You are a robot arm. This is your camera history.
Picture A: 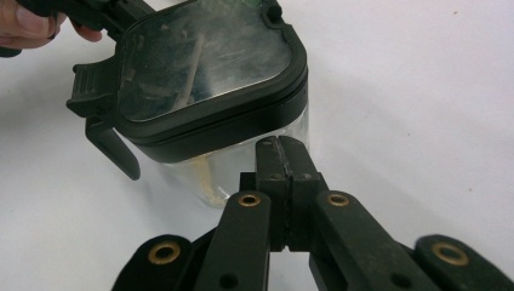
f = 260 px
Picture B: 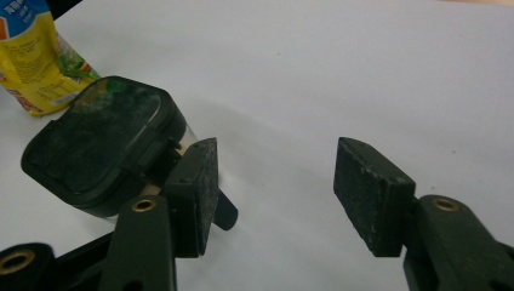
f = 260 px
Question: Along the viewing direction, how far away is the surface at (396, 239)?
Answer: 74 mm

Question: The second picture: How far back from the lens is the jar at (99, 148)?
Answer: 128 mm

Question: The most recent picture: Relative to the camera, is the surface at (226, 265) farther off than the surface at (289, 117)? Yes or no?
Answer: no

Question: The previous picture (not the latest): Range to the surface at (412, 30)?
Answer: 206 mm

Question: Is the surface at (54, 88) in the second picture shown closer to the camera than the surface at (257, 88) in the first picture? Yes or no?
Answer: no

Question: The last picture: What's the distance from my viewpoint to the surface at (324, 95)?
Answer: 233 mm

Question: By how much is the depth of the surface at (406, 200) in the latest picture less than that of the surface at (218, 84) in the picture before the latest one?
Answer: 24 mm

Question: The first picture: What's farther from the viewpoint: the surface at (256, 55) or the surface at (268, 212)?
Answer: the surface at (256, 55)

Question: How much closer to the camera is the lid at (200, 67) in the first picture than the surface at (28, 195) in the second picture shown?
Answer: 150 mm

